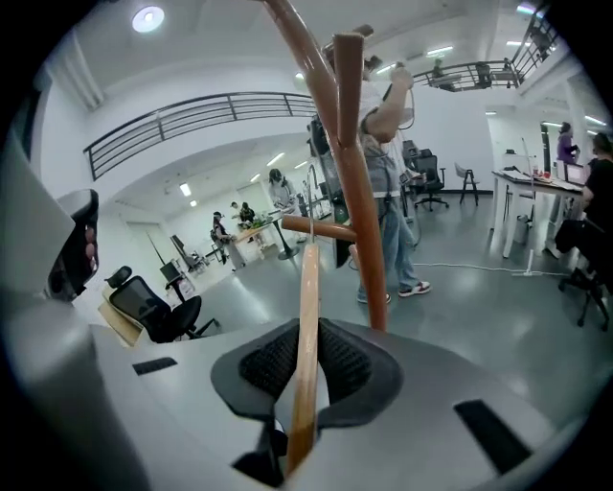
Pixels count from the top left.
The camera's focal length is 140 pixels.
> What is the distance between the camera and the spot at [233, 121] in m? A rough figure will do. Number only.
2.3
> So how far away from us is the spot at [232, 238] in this picture in m? A rough figure will do. Number only.
3.4
> What depth does the camera see the spot at [334, 291] at in m? A rough figure will do. Number only.
1.5
> distance camera the spot at [348, 275]
Give it in m. A rough figure will do. Number only.
1.7
